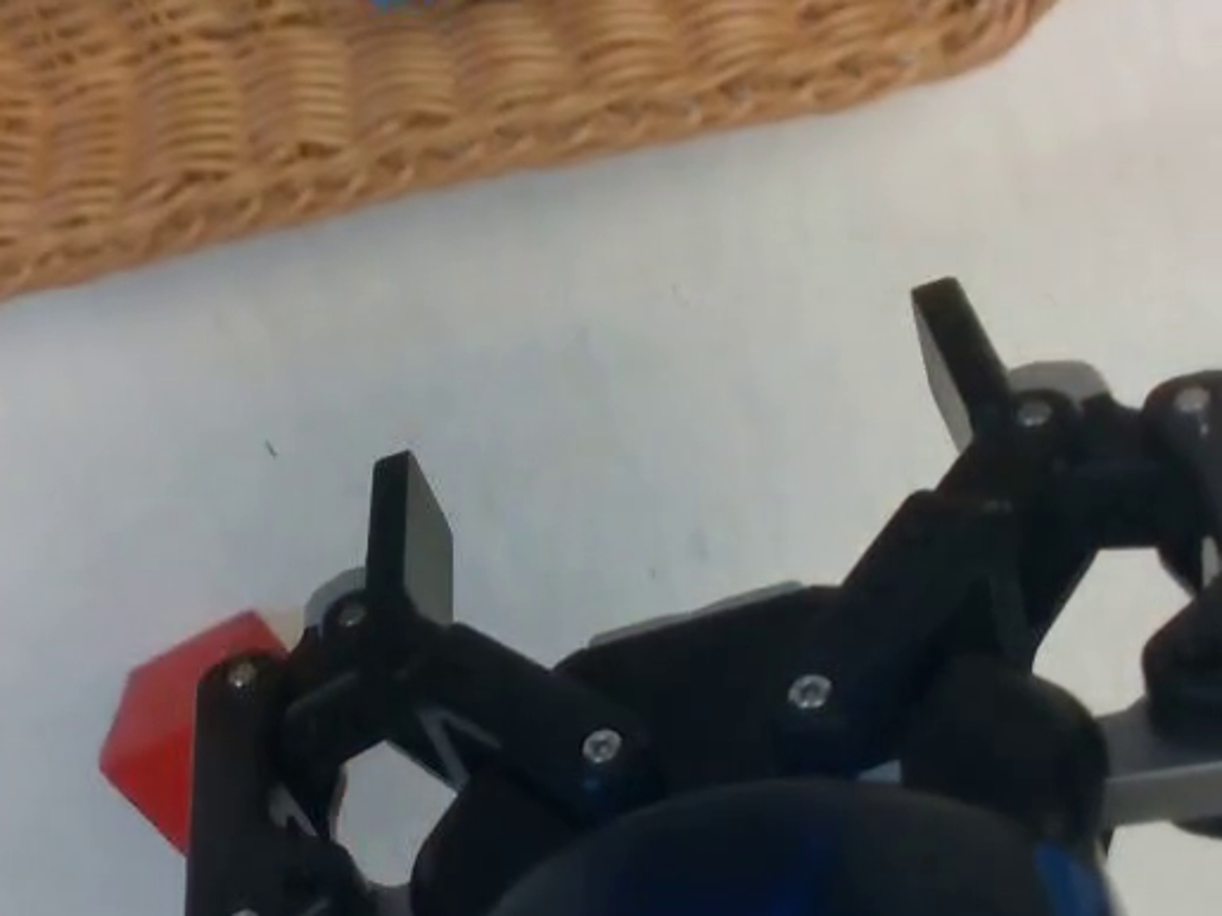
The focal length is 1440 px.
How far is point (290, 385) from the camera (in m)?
0.416
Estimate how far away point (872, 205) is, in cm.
38.1
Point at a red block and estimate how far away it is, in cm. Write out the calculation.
Location: (148, 748)
Endpoints: (137, 804), (229, 620)
Size in the image = √((229 - 137)² + (804 - 620)²) = 206 px
Actual size ≈ 6.4 cm
Distance = focal length × actual size / size in the image = 1440 × 6.4 / 206 = 44.7 cm
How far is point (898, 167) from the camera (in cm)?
37.5
